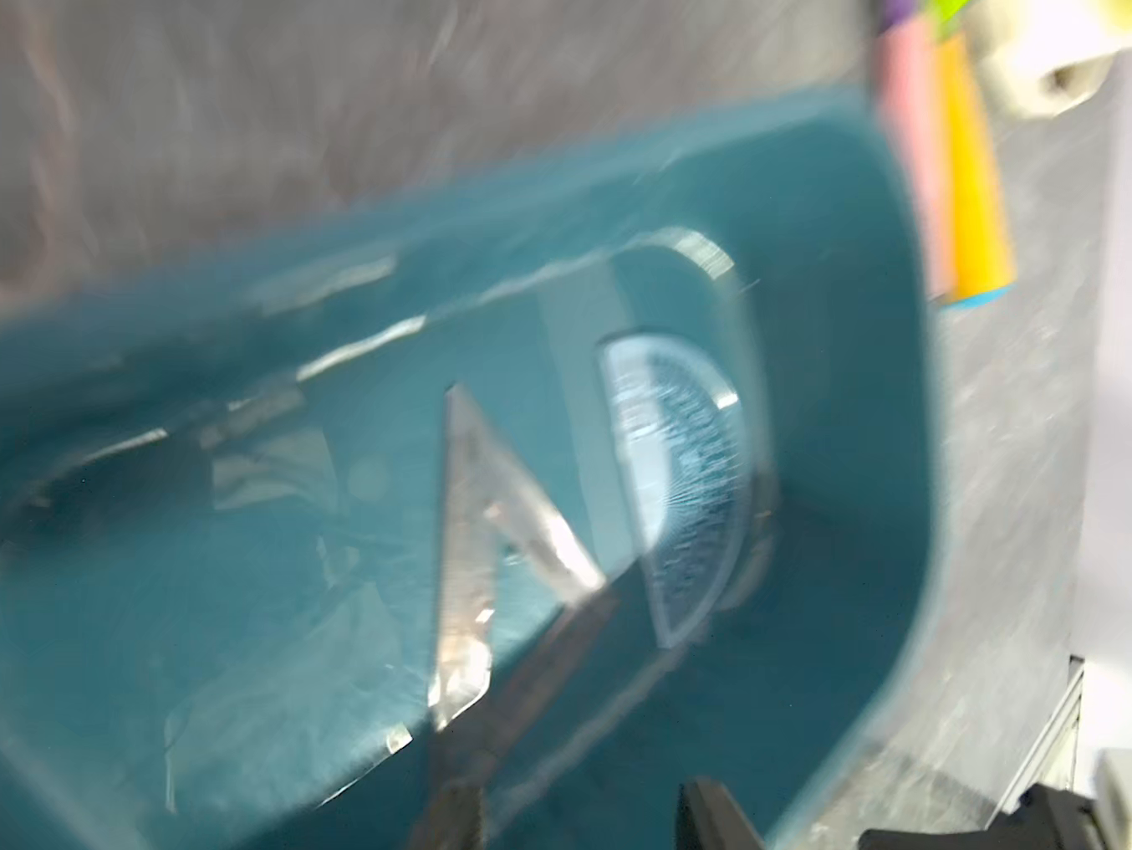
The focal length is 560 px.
<question>how long the bluish protractor is? Reply in plain English.</question>
<answer>Estimated 100mm.</answer>
